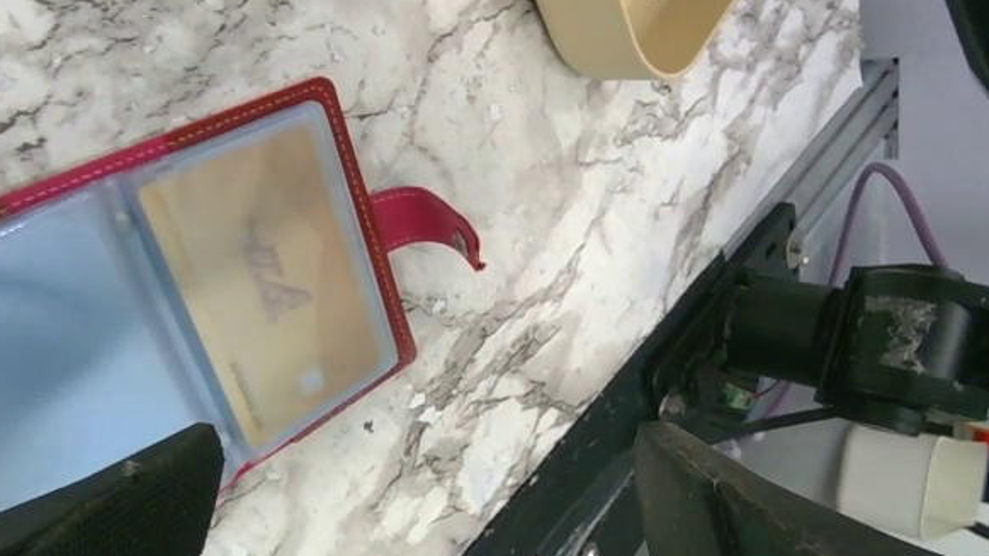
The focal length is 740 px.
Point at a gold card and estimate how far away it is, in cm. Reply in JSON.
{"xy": [242, 216], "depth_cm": 20.9}
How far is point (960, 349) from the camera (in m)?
0.364
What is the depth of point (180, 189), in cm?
19.6
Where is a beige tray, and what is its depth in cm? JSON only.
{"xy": [627, 34], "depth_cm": 27.2}
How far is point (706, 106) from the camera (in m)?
0.412
